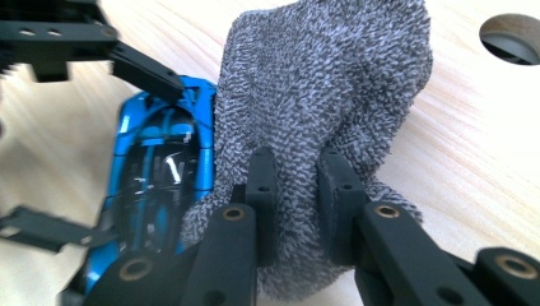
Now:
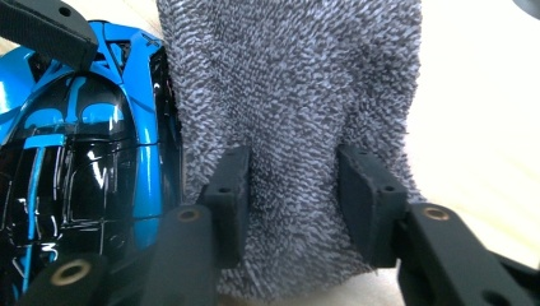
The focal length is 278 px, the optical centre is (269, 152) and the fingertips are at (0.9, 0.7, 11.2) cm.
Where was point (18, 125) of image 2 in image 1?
[136, 136]
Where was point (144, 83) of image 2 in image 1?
[206, 112]
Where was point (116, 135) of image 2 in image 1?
[188, 142]
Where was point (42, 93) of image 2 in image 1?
[149, 118]
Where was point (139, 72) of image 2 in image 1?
[204, 105]
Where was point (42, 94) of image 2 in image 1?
[149, 119]
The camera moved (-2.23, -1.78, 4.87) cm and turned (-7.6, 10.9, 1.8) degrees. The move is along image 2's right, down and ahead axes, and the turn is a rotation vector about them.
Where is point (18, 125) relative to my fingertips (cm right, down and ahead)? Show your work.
Match in image 1: (136, 136)
Lens distortion: small
Corrected for the turn = (136, 136) rotated by (7.6, -10.9, -1.8) degrees = (59, 100)
Disparity in x = 59 - 18 = 41 px
Pixels from centre = 59 - 269 = -210 px
Depth = (focal length · move right - pixels from centre · move ahead) / disparity = (278 · (-2.23) - (-210) · 4.87) / 41 = (-619.94 - (-1022.7)) / 41 = 402.76 / 41 = 9.8 cm
Right of the camera = (x - centre x) · depth / focal length = (18 - 269) · 9.8 / 278 = -8.8 cm
Down from the camera = (y - centre y) · depth / focal length = (125 - 152) · 9.8 / 278 = -1.0 cm
From the fingertips = (right, down, depth) - fingertips = (-8.8, -1.0, 9.8) - (0.9, 0.7, 11.2) = (-9.7, -1.7, -1.4) cm
Is that point where the fingertips would close? no
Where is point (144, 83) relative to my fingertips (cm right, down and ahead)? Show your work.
Match in image 1: (206, 112)
Lens distortion: small
Corrected for the turn = (206, 112) rotated by (7.6, -10.9, -1.8) degrees = (142, 72)
Disparity in y = 72 - 83 = -11 px
Pixels from centre = 72 - 152 = -80 px
Depth = (focal length · move down - pixels from centre · move ahead) / disparity = (278 · (-1.78) - (-80) · 4.87) / (-11) = (-494.84 - (-389.6)) / (-11) = -105.24 / (-11) = 9.6 cm
Right of the camera = (x - centre x) · depth / focal length = (144 - 269) · 9.6 / 278 = -4.3 cm
Down from the camera = (y - centre y) · depth / focal length = (83 - 152) · 9.6 / 278 = -2.4 cm
From the fingertips = (right, down, depth) - fingertips = (-4.3, -2.4, 9.6) - (0.9, 0.7, 11.2) = (-5.2, -3.1, -1.6) cm
Is that point where the fingertips would close? no
